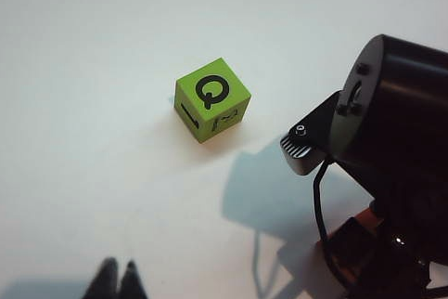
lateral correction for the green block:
right
